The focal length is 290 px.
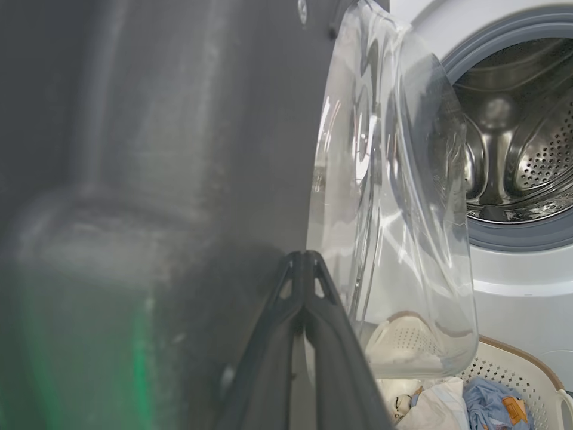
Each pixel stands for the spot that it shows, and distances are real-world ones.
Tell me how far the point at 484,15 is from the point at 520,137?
41.7 cm

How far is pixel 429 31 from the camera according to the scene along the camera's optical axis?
0.34m

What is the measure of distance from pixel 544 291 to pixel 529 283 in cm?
2.2

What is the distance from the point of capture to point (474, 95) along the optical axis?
2.013 feet

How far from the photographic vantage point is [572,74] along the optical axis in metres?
0.49

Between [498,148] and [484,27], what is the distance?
0.42 metres

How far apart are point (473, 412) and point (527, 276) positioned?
23.1 centimetres

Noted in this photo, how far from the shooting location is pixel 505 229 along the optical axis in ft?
1.43

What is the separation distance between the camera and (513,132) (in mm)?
609

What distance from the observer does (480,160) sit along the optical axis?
2.190 ft

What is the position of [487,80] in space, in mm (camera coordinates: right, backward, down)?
(419, -571, -281)

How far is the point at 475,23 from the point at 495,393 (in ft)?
1.78

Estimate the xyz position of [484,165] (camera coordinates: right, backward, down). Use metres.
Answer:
(0.477, -0.669, -0.117)

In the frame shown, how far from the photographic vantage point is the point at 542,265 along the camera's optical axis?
0.42 meters

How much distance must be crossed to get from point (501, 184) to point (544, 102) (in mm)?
205

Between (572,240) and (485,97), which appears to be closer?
(572,240)

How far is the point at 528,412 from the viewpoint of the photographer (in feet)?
1.42

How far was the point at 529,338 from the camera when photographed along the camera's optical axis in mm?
469

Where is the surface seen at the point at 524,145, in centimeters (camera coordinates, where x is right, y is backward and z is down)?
(53.2, -60.8, -15.5)
